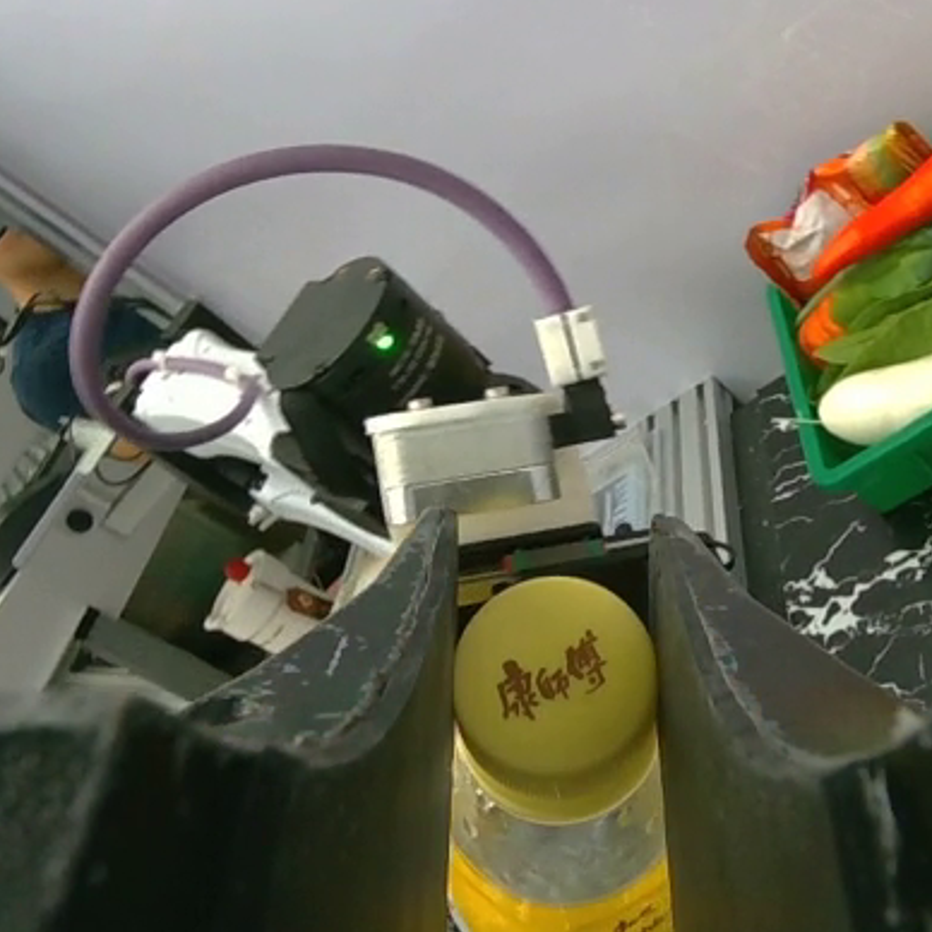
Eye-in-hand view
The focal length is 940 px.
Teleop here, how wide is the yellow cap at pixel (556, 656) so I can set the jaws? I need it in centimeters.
About 2.6 cm across.

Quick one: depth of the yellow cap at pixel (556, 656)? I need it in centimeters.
12.2 cm or so.

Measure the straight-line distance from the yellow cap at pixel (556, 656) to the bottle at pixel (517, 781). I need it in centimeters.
It's about 1.6 cm.

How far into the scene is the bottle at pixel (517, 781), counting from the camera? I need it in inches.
About 4.7 in.

